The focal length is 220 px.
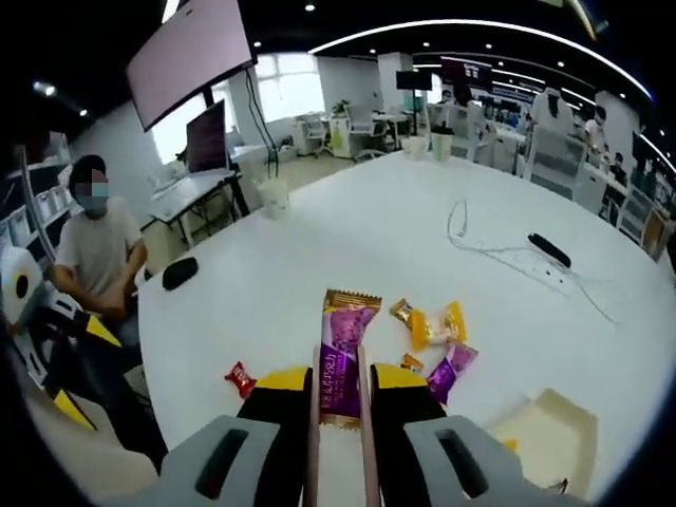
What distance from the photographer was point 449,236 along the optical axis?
15.45 inches

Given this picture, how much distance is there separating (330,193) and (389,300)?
0.41 meters

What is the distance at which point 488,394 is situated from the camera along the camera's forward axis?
0.17 meters

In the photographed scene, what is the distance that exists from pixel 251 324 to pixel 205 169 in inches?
25.42

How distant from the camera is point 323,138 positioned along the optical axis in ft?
12.46

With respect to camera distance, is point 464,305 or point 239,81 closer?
point 464,305

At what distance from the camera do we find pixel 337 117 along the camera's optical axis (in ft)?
10.66

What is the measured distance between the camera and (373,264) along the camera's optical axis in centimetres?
36.1

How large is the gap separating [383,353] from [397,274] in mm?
135

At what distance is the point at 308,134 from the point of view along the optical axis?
3.94 m

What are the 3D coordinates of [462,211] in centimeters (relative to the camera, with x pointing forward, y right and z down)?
(45.9, 28.1, -11.5)

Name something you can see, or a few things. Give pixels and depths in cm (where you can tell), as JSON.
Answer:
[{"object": "white table", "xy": [349, 231], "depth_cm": 44.5}, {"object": "remote", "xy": [549, 249]}, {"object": "person", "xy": [95, 248]}, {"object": "purple snack packet", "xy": [345, 349], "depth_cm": 12.4}, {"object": "container", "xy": [549, 428]}, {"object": "black mouse", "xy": [180, 273], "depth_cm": 39.0}]

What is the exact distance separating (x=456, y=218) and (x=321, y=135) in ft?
13.41

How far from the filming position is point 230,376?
0.22 m

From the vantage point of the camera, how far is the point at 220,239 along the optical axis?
1.661 ft

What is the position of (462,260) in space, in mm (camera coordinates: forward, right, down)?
(340, 204, -1)

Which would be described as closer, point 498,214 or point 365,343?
point 365,343

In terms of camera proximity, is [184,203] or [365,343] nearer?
[365,343]
